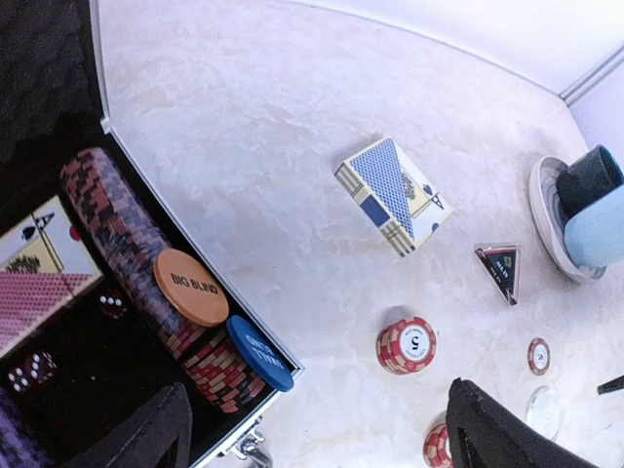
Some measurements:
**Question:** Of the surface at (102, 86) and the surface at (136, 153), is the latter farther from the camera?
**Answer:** yes

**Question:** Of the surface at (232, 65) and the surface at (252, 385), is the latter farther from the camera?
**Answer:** no

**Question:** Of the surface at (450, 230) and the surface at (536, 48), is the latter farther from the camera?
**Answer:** yes

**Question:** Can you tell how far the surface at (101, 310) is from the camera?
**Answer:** 172 millimetres or so.

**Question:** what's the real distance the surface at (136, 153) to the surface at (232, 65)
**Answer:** Looks like 132 millimetres.

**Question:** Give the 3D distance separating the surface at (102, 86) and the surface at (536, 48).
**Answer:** About 699 millimetres.

